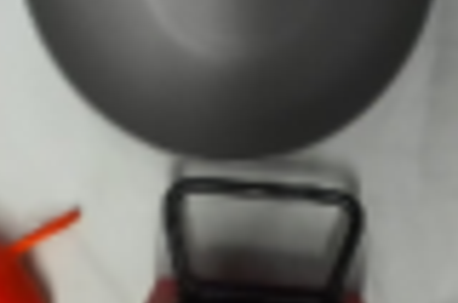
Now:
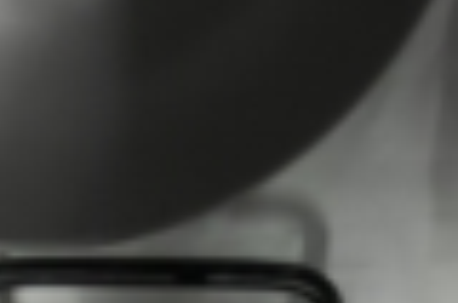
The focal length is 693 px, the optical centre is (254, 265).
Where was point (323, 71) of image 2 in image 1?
[359, 92]
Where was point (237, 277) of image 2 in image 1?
[309, 196]
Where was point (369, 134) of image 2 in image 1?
[385, 127]
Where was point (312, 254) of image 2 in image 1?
[350, 192]
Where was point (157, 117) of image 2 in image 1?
[276, 110]
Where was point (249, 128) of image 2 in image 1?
[322, 117]
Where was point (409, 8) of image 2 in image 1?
[397, 66]
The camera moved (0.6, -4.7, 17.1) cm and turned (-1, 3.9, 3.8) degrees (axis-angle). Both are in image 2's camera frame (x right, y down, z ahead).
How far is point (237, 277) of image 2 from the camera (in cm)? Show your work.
In image 1: (309, 196)
Lens distortion: small
With the camera's turn undone = (309, 196) rotated by (1, -3.9, -3.8) degrees = (257, 182)
Shift in y = 182 − 277 = -95 px
Pixels from centre = 182 − 265 = -83 px
Depth = (focal length × move down − pixels from centre × move ahead) ÷ shift = (693 × (-4.7) − (-83) × 17.1) ÷ (-95) = (-3257.1 − (-1419.3)) ÷ (-95) = -1837.8 ÷ (-95) = 19.3 cm
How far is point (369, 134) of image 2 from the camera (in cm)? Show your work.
In image 1: (385, 127)
Lens distortion: small
With the camera's turn undone = (385, 127) rotated by (1, -3.9, -3.8) degrees = (327, 109)
Shift in x = 327 − 369 = -42 px
Pixels from centre = 327 − 254 = 73 px
Depth = (focal length × move right − pixels from centre × move ahead) ÷ shift = (693 × 0.6 − 73 × 17.1) ÷ (-42) = (415.8 − 1248.3) ÷ (-42) = -832.5 ÷ (-42) = 19.8 cm
